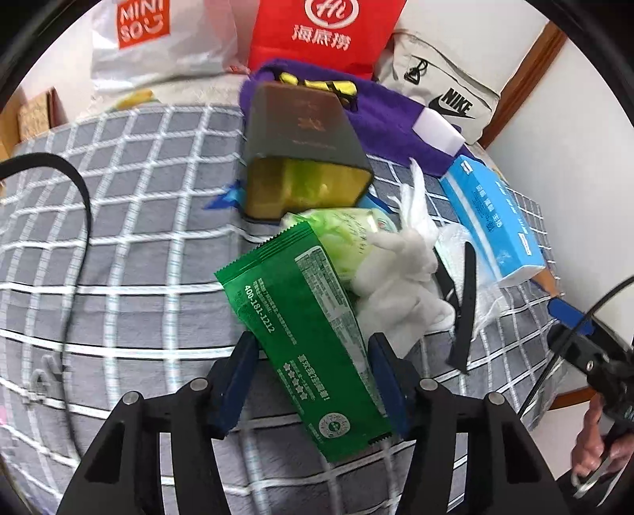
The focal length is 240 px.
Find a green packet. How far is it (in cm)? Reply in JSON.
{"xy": [282, 288], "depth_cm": 10.6}
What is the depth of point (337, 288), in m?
0.11
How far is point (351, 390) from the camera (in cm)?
10.7
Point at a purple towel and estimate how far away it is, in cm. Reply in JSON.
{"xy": [386, 115], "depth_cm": 32.4}
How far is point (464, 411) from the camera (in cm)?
6.2
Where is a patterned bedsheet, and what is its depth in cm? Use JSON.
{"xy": [155, 319], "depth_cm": 11.7}
